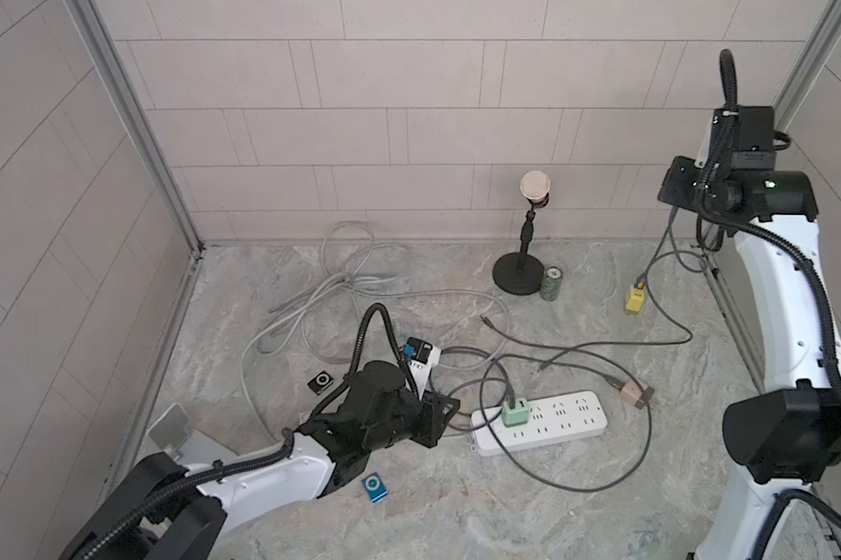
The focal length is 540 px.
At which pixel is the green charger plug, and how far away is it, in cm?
(515, 415), 88.0 cm
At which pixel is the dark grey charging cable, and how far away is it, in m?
(568, 355), 1.022 m
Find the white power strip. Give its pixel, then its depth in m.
(571, 417), 0.918 m
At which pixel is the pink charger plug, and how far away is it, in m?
(638, 395), 0.946 m
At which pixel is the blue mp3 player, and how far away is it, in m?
(375, 487), 0.854 m
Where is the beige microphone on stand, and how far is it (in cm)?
(518, 274), 113.8 cm
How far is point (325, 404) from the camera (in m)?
0.69
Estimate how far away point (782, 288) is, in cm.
52.1
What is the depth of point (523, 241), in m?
1.08
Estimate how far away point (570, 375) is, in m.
1.00
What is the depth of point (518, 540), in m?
0.82
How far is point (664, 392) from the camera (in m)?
0.97
